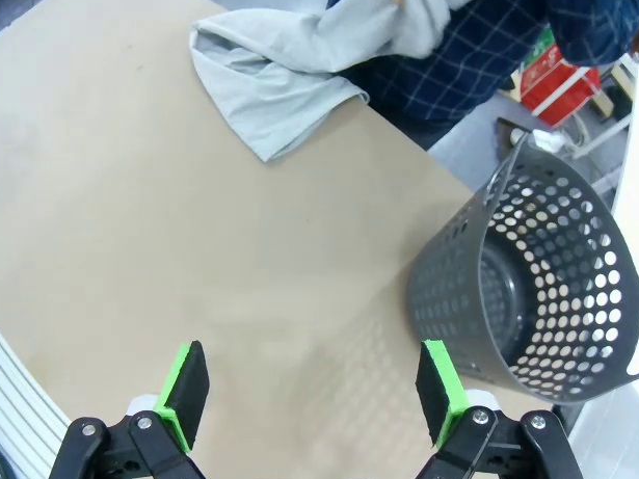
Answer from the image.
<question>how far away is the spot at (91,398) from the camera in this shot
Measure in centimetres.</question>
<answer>approx. 36.0cm</answer>
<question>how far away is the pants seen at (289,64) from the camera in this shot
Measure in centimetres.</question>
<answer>approx. 52.7cm</answer>
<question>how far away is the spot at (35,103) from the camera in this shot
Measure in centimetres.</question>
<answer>approx. 44.2cm</answer>
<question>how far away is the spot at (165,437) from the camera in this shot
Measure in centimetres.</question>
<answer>approx. 8.1cm</answer>
